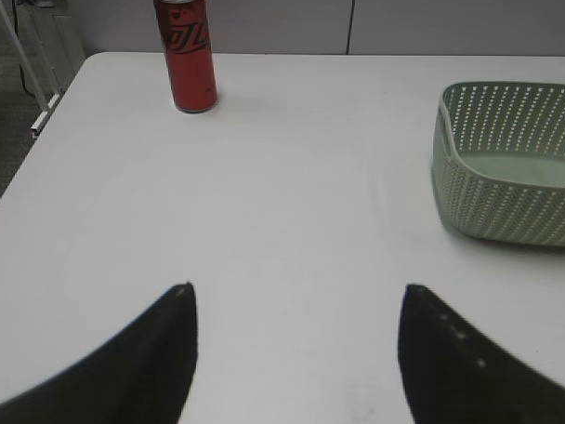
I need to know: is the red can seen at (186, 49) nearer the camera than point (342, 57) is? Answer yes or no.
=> yes
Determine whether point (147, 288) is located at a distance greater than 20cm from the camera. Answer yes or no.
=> yes
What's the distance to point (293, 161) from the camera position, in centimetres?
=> 50.9cm from the camera.
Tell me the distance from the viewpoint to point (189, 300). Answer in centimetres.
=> 11.0cm, roughly.
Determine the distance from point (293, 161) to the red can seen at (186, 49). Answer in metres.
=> Estimated: 0.172m.
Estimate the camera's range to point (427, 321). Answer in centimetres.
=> 9.8cm from the camera.
